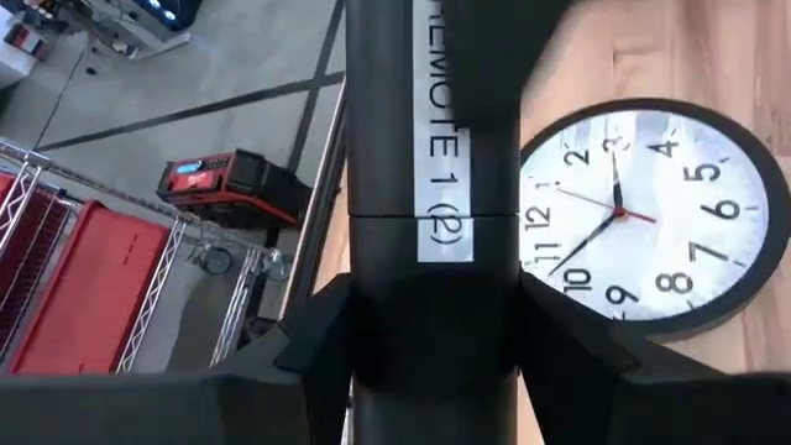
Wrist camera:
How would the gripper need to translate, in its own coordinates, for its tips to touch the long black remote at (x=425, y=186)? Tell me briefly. Move 0.004 m left, 0.034 m up and 0.013 m back.
